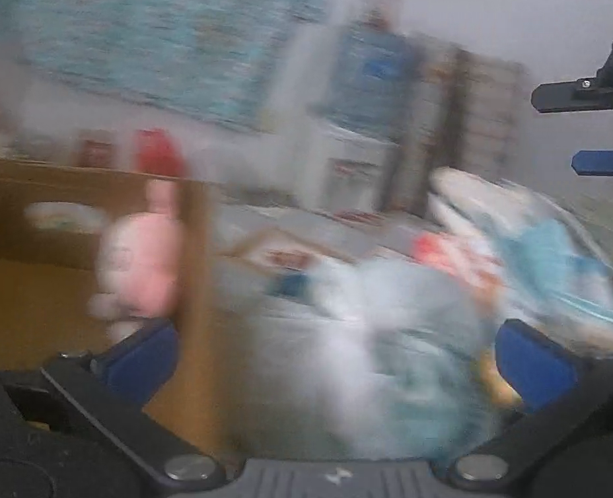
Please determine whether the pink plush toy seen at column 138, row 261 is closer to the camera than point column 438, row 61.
Yes

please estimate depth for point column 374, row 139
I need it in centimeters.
About 188.2 centimeters from the camera.

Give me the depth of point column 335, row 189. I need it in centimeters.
193.1 centimeters or so.

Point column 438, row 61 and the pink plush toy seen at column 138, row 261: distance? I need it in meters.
Close to 1.760 meters.

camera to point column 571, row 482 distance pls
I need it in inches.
The depth is 2.2 inches.

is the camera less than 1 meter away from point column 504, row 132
No

